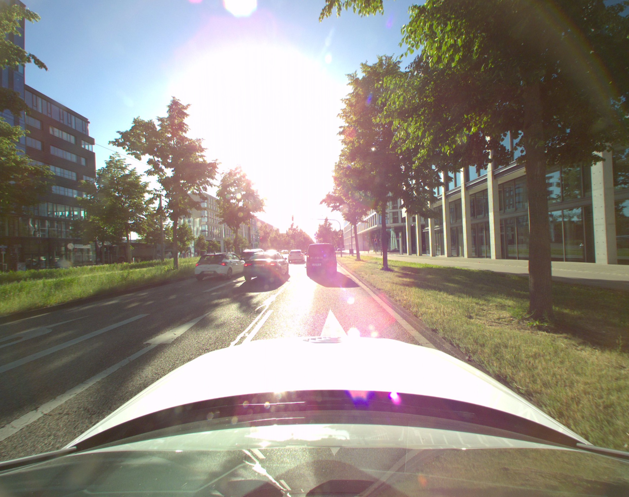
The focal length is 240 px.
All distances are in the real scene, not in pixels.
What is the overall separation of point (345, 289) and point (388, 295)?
2.14 meters

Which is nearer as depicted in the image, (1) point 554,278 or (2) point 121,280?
(1) point 554,278

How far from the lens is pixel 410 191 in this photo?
13106 mm

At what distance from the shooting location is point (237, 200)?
72.4 feet

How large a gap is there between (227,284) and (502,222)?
84.7 ft

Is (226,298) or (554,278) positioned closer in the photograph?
(226,298)

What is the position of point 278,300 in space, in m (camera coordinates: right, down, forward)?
(-1.19, 1.55, 6.91)

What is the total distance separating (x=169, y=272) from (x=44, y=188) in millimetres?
12662

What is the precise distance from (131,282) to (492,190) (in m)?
24.9

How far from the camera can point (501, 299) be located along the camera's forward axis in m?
5.69

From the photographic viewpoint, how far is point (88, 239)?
103 ft

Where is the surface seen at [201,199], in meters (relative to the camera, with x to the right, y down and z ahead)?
(-7.54, -2.98, 15.09)

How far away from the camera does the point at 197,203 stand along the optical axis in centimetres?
1468

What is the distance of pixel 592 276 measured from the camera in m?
8.74

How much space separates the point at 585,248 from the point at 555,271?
7234 mm

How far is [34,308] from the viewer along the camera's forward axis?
6.28 m

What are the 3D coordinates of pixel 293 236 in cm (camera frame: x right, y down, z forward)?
(-839, -364, 7911)

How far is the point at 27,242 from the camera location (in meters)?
35.9

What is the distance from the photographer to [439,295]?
636 centimetres

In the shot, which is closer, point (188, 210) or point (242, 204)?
point (188, 210)

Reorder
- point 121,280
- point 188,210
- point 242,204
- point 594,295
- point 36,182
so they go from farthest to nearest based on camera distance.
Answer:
point 242,204, point 36,182, point 188,210, point 121,280, point 594,295

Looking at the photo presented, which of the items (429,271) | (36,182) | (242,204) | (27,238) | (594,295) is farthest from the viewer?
(27,238)

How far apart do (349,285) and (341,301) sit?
285 centimetres
